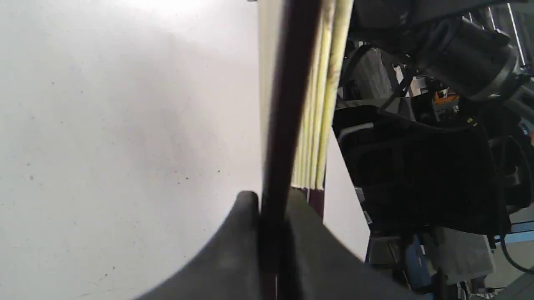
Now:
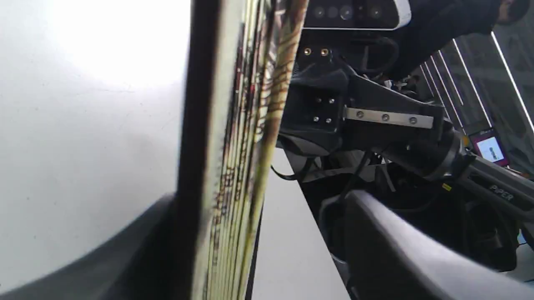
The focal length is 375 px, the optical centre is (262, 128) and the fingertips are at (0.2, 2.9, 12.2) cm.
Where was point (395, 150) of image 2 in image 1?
[442, 65]
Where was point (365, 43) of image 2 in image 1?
out of view
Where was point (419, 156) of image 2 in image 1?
[467, 72]
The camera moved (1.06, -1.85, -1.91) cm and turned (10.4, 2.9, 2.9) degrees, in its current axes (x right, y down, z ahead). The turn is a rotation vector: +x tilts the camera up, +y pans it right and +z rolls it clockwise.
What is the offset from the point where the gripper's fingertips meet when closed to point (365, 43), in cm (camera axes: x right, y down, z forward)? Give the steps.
Match in image 1: out of view, so can't triangulate
Depth by eye ≈ 26.1 cm
Right of the camera = (x - centre x) * depth / focal length = (365 - 262) * 26.1 / 375 = 7.2 cm
Down from the camera = (y - centre y) * depth / focal length = (43 - 128) * 26.1 / 375 = -5.9 cm
Offset = (right, down, depth) - fingertips = (7.2, -5.9, 26.1) - (0.2, 2.9, 12.2) = (7.0, -8.8, 13.9) cm
Would closing now pinch that exact spot? no
